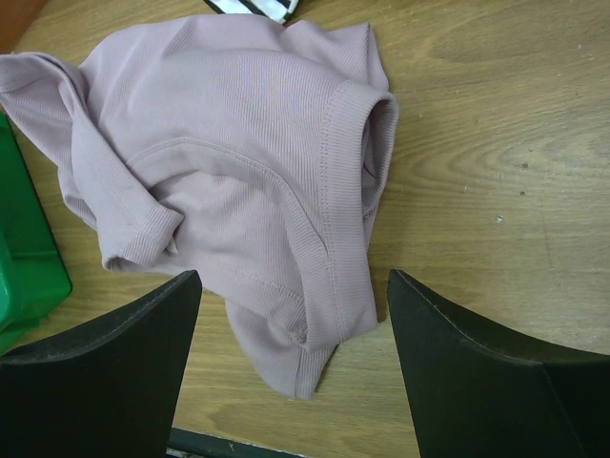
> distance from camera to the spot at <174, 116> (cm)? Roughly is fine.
The spot at <174, 116> has a depth from the camera of 24 centimeters.
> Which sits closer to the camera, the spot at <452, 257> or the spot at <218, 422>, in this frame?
Comparing the spot at <452, 257> and the spot at <218, 422>, the smaller distance from the camera belongs to the spot at <452, 257>.
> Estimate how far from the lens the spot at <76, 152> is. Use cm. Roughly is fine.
In camera coordinates, the spot at <76, 152> has a depth of 28 centimeters.
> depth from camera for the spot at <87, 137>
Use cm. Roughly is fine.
In camera coordinates, the spot at <87, 137> has a depth of 28 centimeters.
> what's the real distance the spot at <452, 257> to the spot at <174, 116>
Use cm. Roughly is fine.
The actual distance between the spot at <452, 257> and the spot at <174, 116> is close to 19 centimeters.
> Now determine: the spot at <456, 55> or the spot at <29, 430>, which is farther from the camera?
Of the pair the spot at <456, 55> and the spot at <29, 430>, the one farther out is the spot at <456, 55>.
